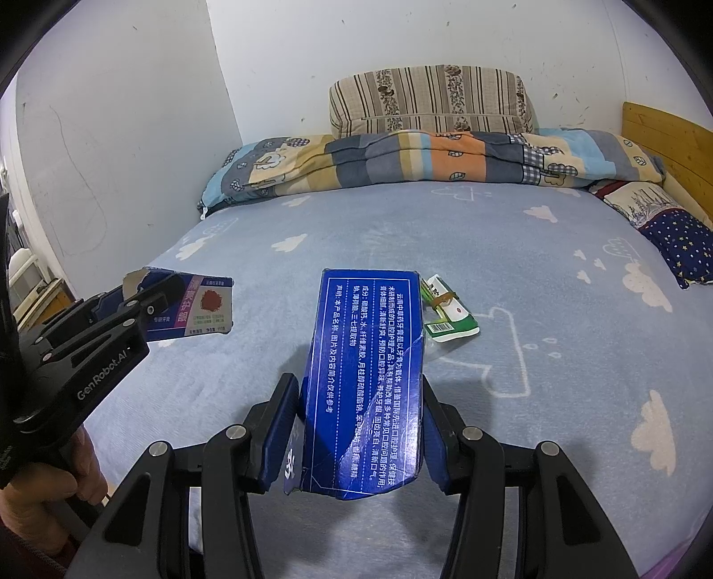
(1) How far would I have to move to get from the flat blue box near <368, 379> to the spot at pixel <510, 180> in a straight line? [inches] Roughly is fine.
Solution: About 32 inches, straight-line.
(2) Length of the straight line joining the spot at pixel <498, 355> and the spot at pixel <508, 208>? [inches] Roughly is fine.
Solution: roughly 18 inches
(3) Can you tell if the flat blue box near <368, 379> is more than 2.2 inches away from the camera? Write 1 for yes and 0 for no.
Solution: 1
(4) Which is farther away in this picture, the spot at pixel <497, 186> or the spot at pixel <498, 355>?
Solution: The spot at pixel <497, 186> sits farther back.
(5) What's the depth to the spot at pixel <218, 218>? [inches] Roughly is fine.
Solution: Around 35 inches.
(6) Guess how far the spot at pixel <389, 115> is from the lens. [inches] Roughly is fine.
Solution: Somewhere near 32 inches.
